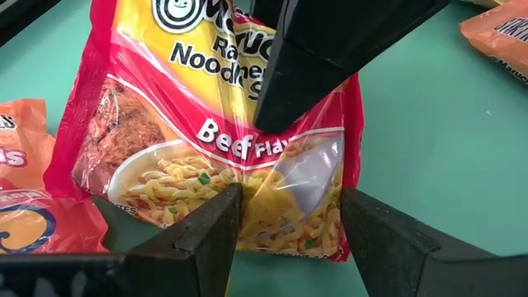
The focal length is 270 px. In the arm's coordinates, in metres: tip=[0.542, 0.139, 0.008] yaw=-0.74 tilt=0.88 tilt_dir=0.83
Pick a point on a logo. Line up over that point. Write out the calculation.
Logo: at (178, 16)
Going straight down, the gripper lands at: (290, 198)
Error right in the picture: about -0.044 m
Error up in the picture: about 0.059 m
Picture right, in the arm's axes = (cos(yaw), sin(yaw)) = (cos(-0.74), sin(-0.74)) = (0.738, -0.674)
Picture up, in the arm's axes = (-sin(yaw), cos(yaw)) = (0.674, 0.738)
Move = error right * picture right + error up * picture up = -0.044 * (0.738, -0.674) + 0.059 * (0.674, 0.738) = (0.007, 0.073) m
New position = tip + move = (0.542, 0.139) + (0.007, 0.073) = (0.549, 0.212) m
Distance to move = sqrt(0.007^2 + 0.073^2) = 0.073 m
Lined up before moving (within 0.02 m)? 0.073 >= 0.02, so no
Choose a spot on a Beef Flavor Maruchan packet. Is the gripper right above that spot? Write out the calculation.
Beef Flavor Maruchan packet: at (160, 140)
Going straight down, the gripper lands at: (290, 198)
Error right in the picture: about -0.051 m
Error up in the picture: about 0.017 m
Picture right, in the arm's axes = (cos(yaw), sin(yaw)) = (cos(-0.74), sin(-0.74)) = (0.738, -0.674)
Picture up, in the arm's axes = (-sin(yaw), cos(yaw)) = (0.674, 0.738)
Move = error right * picture right + error up * picture up = -0.051 * (0.738, -0.674) + 0.017 * (0.674, 0.738) = (-0.026, 0.047) m
New position = tip + move = (0.542, 0.139) + (-0.026, 0.047) = (0.516, 0.186) m
Distance to move = sqrt((-0.026)^2 + 0.047^2) = 0.054 m
Lined up (within 0.02 m)? 0.054 >= 0.02, so no
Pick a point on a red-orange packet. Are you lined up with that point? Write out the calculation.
Red-orange packet: at (496, 30)
Going straight down, the gripper lands at: (290, 198)
Error right in the picture: about 0.129 m
Error up in the picture: about 0.105 m
Picture right, in the arm's axes = (cos(yaw), sin(yaw)) = (cos(-0.74), sin(-0.74)) = (0.738, -0.674)
Picture up, in the arm's axes = (-sin(yaw), cos(yaw)) = (0.674, 0.738)
Move = error right * picture right + error up * picture up = 0.129 * (0.738, -0.674) + 0.105 * (0.674, 0.738) = (0.166, -0.009) m
New position = tip + move = (0.542, 0.139) + (0.166, -0.009) = (0.708, 0.130) m
Distance to move = sqrt(0.166^2 + (-0.009)^2) = 0.166 m
Lined up (within 0.02 m)? 0.166 >= 0.02, so no
